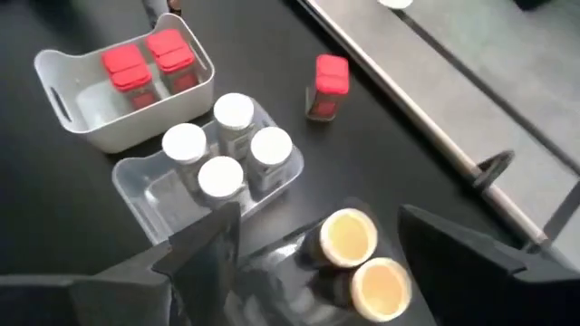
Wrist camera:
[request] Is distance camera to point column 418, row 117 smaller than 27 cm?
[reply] no
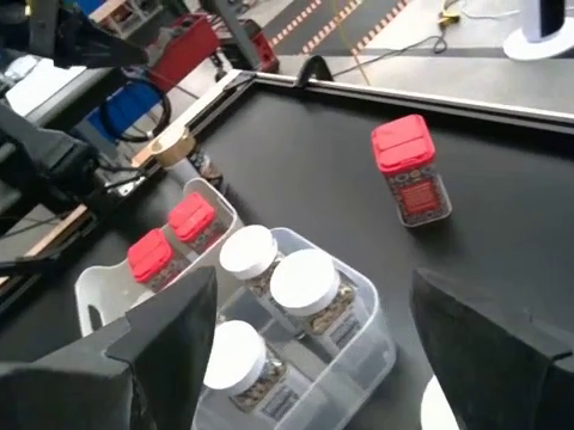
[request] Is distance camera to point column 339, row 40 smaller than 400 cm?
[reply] yes
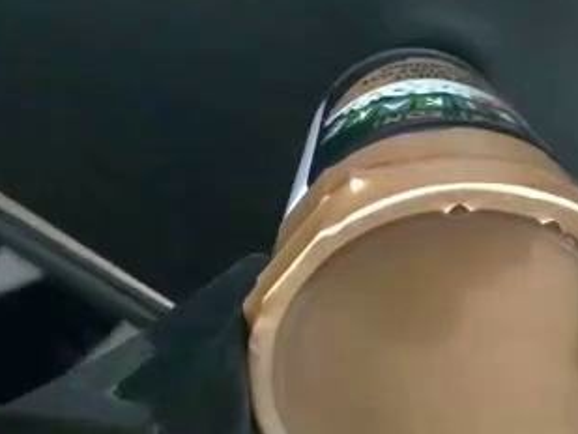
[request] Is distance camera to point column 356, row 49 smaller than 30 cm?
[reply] yes
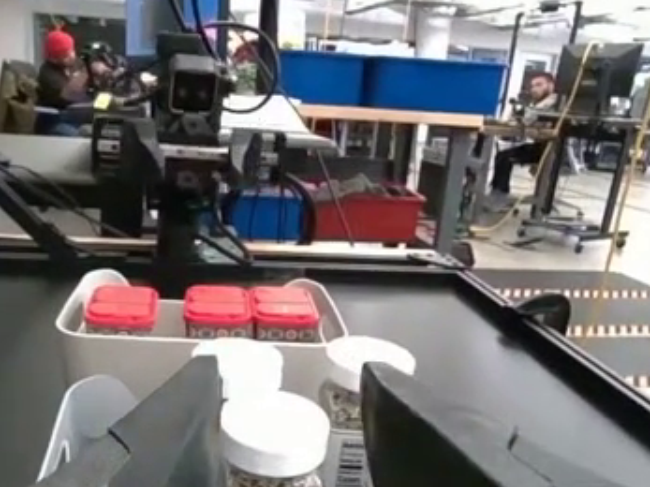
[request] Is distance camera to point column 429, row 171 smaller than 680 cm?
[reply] yes
